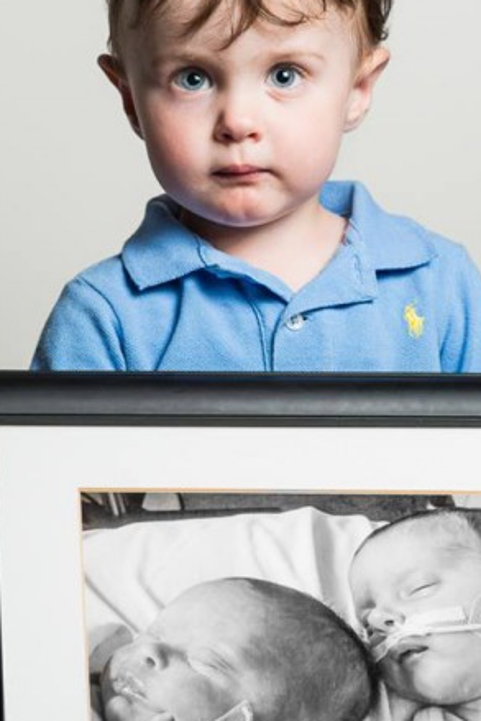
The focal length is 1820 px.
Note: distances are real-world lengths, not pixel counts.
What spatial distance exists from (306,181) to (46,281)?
616 millimetres

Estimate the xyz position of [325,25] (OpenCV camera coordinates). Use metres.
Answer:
(0.06, -0.24, 1.27)

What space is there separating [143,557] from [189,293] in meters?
0.30

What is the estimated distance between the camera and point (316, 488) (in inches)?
43.2

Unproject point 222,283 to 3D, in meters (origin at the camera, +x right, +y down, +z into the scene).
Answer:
(-0.01, -0.06, 1.32)

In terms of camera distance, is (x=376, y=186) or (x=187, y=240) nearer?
(x=187, y=240)

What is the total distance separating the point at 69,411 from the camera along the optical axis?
109 centimetres

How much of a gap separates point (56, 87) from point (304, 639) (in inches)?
36.9

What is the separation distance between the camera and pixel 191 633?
105cm

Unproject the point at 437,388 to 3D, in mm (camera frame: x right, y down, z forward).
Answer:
(123, 17, 1130)

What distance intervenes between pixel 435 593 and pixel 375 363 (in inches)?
10.5

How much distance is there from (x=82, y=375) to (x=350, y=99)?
37cm

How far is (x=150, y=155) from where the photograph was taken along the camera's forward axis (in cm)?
129

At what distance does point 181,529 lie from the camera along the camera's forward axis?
42.4 inches

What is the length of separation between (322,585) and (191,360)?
10.5 inches

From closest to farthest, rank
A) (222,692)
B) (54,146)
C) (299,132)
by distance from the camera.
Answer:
(222,692) → (299,132) → (54,146)

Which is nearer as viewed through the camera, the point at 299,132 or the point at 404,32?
the point at 299,132

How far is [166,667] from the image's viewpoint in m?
1.04

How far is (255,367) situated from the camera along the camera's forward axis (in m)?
1.30

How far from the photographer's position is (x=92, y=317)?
1.30 meters

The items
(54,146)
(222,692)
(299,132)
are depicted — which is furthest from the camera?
(54,146)

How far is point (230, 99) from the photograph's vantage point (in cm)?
124

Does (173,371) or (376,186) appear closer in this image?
(173,371)
